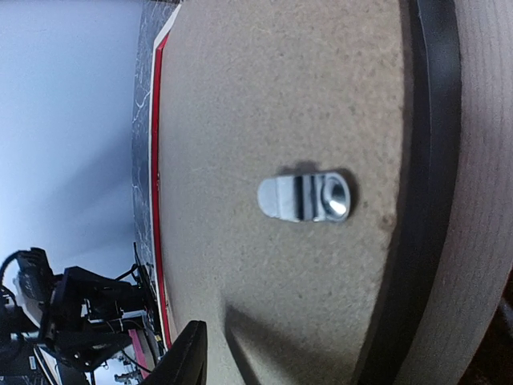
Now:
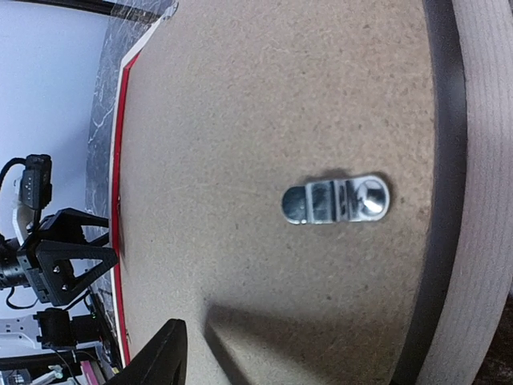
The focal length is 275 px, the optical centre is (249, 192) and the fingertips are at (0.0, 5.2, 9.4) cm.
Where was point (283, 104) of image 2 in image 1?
[266, 89]
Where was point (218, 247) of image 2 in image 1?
[222, 230]
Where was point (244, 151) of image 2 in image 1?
[239, 137]
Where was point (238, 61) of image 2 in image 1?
[234, 43]
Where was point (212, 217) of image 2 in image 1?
[218, 201]
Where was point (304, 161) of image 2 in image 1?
[282, 151]
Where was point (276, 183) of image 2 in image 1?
[261, 172]
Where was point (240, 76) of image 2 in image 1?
[235, 59]
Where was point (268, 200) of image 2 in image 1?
[255, 188]
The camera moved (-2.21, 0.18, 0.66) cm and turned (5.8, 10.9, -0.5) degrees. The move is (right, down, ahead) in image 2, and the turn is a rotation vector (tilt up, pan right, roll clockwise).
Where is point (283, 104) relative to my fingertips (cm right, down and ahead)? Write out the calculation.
In image 1: (266, 89)
Lens distortion: small
Corrected for the turn = (266, 89) rotated by (-5.8, -10.9, 0.5) degrees = (214, 119)
Shift in x = 214 - 283 = -69 px
Pixels from centre = 214 - 249 = -35 px
Depth = (focal length * move right - pixels from centre * move ahead) / shift = (275 * (-2.21) - (-35) * 0.66) / (-69) = (-607.75 - (-23.1)) / (-69) = -584.65 / (-69) = 8.5 cm
Right of the camera = (x - centre x) * depth / focal length = (283 - 249) * 8.5 / 275 = 1.1 cm
Down from the camera = (y - centre y) * depth / focal length = (104 - 192) * 8.5 / 275 = -2.7 cm
Offset = (right, down, depth) - fingertips = (1.1, -2.7, 8.5) - (0.0, 5.2, 9.4) = (1.1, -7.9, -0.9) cm
Between the fingers? no
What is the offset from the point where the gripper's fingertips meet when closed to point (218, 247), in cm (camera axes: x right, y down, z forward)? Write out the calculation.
In image 1: (222, 230)
Lens distortion: small
Corrected for the turn = (222, 230) rotated by (-5.8, -10.9, 0.5) degrees = (166, 261)
Shift in x = 166 - 218 = -52 px
Pixels from centre = 166 - 249 = -83 px
Depth = (focal length * move right - pixels from centre * move ahead) / shift = (275 * (-2.21) - (-83) * 0.66) / (-52) = (-607.75 - (-54.78)) / (-52) = -552.97 / (-52) = 10.6 cm
Right of the camera = (x - centre x) * depth / focal length = (218 - 249) * 10.6 / 275 = -1.2 cm
Down from the camera = (y - centre y) * depth / focal length = (247 - 192) * 10.6 / 275 = 2.1 cm
Offset = (right, down, depth) - fingertips = (-1.2, 2.1, 10.6) - (0.0, 5.2, 9.4) = (-1.2, -3.1, 1.2) cm
Between the fingers? no
